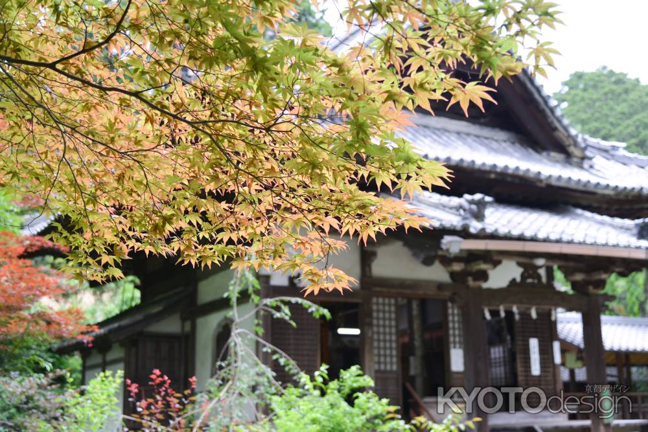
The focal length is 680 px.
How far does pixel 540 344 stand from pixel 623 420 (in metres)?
5.04

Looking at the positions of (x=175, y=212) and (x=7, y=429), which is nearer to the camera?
(x=175, y=212)

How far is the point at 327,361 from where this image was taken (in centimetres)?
1309

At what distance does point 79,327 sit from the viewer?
9.21 m

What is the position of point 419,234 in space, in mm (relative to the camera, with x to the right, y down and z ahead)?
(1181, 232, 8438)

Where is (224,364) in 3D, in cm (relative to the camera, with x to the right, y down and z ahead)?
(-104, 155, 714)

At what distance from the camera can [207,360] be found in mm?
9766

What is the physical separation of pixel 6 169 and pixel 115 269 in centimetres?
75

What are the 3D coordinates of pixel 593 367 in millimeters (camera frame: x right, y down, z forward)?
(3766, 2121, 9555)

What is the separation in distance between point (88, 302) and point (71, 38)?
89.2ft

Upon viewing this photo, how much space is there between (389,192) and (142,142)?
19.3 feet

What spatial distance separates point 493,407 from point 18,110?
802cm

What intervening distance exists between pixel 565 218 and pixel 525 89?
2576mm

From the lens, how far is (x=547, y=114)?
38.5ft

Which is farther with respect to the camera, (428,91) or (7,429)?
(7,429)

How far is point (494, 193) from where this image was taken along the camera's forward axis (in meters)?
10.5

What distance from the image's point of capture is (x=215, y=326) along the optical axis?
9578 mm

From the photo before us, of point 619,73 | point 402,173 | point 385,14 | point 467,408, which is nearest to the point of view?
point 385,14

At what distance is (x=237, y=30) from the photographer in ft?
8.34

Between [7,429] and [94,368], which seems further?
[94,368]

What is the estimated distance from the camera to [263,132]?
10.5ft

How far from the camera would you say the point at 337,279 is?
365 centimetres

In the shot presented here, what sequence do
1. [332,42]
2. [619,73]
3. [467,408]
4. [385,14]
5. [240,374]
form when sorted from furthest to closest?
[619,73]
[332,42]
[467,408]
[240,374]
[385,14]
